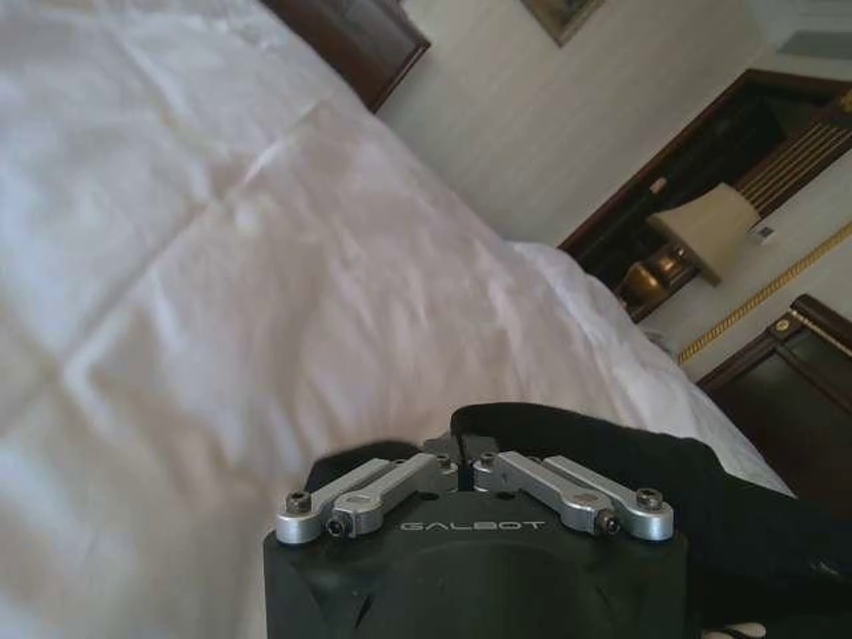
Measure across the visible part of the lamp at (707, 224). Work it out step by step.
Real size ≈ 33.5 cm
Endpoints: (683, 250), (738, 192)
Apparent size = √((738 − 683)² + (250 − 192)²) = 80 px
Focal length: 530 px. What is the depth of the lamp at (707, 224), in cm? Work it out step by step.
Distance = focal length × real size / apparent size = 530 × 33.5 / 80 = 221.9 cm
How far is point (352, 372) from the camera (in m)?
0.37
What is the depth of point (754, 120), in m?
3.06
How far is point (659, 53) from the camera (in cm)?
305.0
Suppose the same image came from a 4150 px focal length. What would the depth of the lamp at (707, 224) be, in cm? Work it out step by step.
Distance = focal length × real size / apparent size = 4150 × 33.5 / 80 = 1737.8 cm
